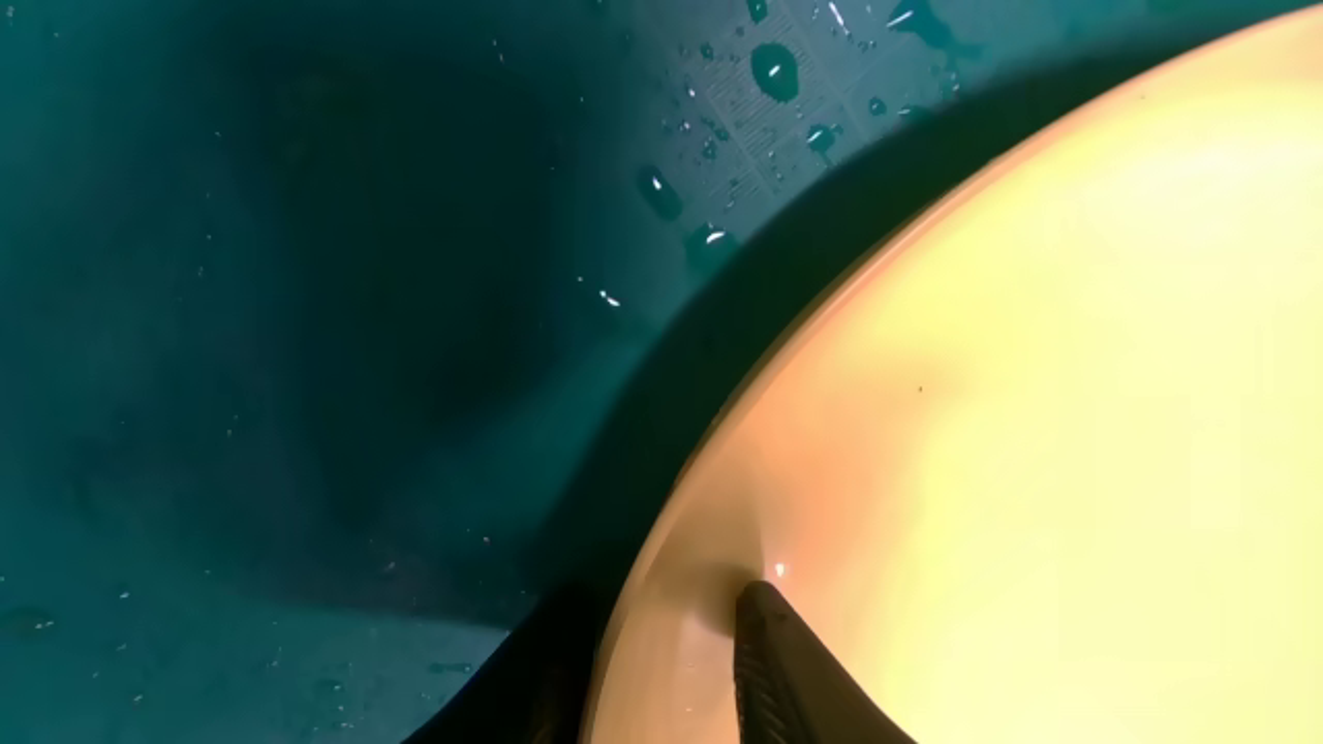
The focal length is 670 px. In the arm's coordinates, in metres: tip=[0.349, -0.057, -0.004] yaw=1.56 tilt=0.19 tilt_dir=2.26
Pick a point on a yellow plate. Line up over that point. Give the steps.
Yellow plate: at (1007, 468)
Where the gripper would land: (658, 611)
Error right in the image ≈ 0.054 m
Error up in the image ≈ 0.017 m
Image right, in the arm's axes = (cos(yaw), sin(yaw)) = (cos(1.56), sin(1.56)) = (0.011, 1.000)
Image up, in the arm's axes = (-sin(yaw), cos(yaw)) = (-1.000, 0.011)
Move = error right × image right + error up × image up = 0.054 × (0.011, 1.000) + 0.017 × (-1.000, 0.011) = (-0.016, 0.054) m
Target = tip + move = (0.349, -0.057) + (-0.016, 0.054) = (0.333, -0.003) m
Distance to move = √((-0.016)² + 0.054²) = 0.056 m
Lined up before the move (within 0.02 m)? 0.056 ≥ 0.02, so no
